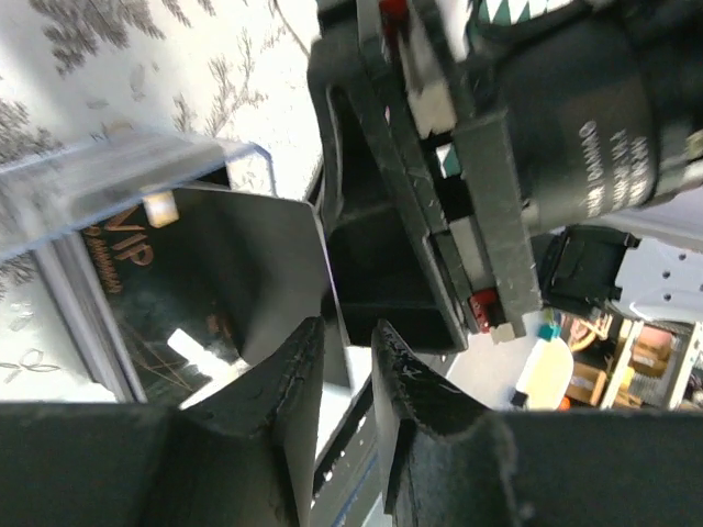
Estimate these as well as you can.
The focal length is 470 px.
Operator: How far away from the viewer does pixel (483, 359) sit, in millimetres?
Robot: around 632 mm
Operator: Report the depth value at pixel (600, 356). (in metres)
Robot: around 3.898 m
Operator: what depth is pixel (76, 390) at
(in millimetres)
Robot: around 186 mm
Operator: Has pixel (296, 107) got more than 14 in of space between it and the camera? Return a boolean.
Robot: false
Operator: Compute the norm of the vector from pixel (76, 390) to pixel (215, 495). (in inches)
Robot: around 6.7 in
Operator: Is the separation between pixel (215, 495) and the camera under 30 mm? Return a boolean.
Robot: false
